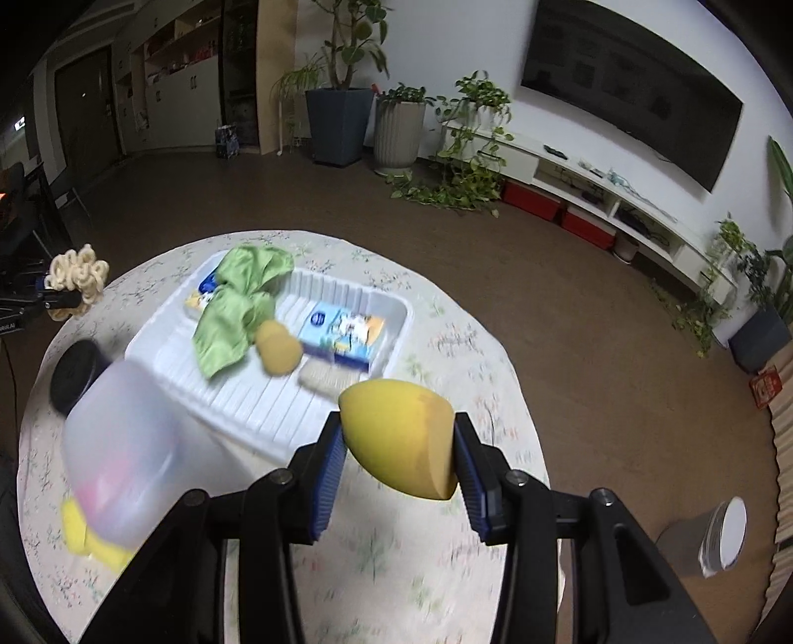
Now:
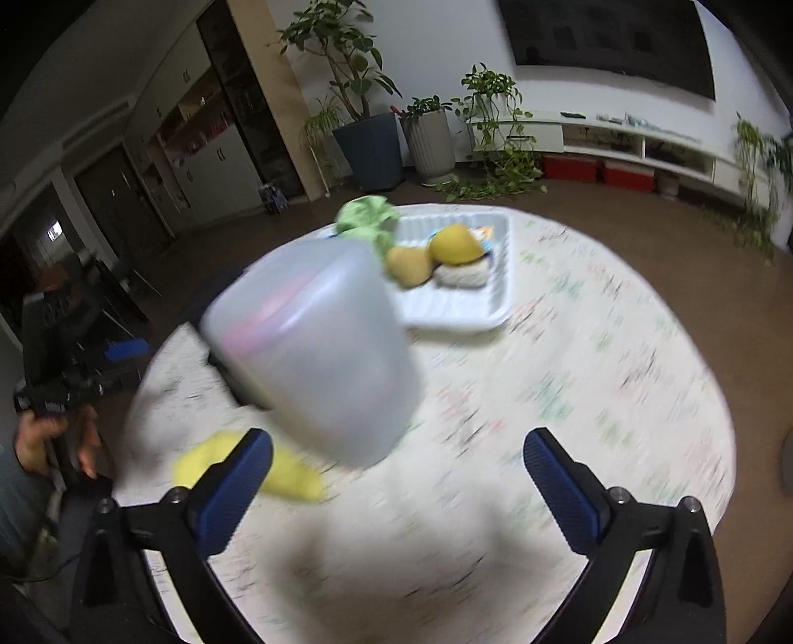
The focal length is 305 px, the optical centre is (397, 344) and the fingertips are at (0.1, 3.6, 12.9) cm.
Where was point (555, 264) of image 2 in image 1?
[443, 383]
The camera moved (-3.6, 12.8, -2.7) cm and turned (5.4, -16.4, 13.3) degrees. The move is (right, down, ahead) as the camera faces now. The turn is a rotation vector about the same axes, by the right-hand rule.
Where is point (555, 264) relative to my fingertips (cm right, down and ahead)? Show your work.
In image 1: (443, 383)
Lens distortion: too large to triangulate
Estimated depth: about 28.0 cm
Right of the camera: about 16.5 cm
Down from the camera: about -8.3 cm
Offset = (right, down, depth) - fingertips = (16.5, -8.3, 28.0) - (0.1, 3.6, 12.9) = (16.4, -11.9, 15.1) cm
Is that point where the fingertips would close? no
